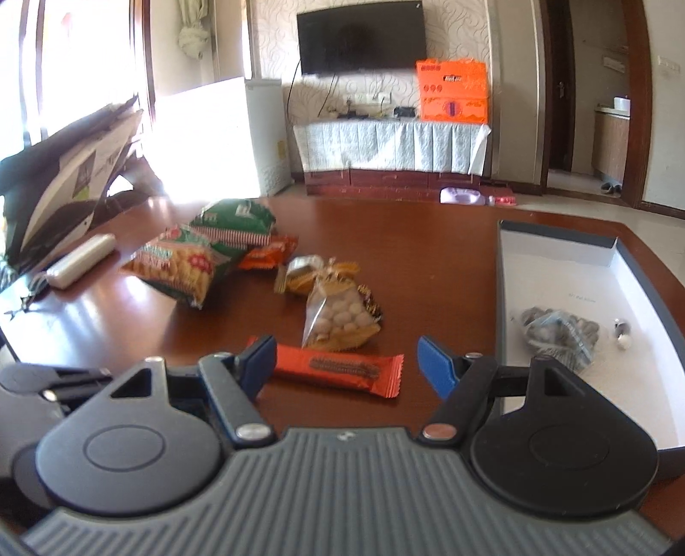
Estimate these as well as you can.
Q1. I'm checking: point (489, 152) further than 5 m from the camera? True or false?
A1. False.

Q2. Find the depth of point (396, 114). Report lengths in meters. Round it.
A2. 2.2

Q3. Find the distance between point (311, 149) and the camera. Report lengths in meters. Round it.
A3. 2.1

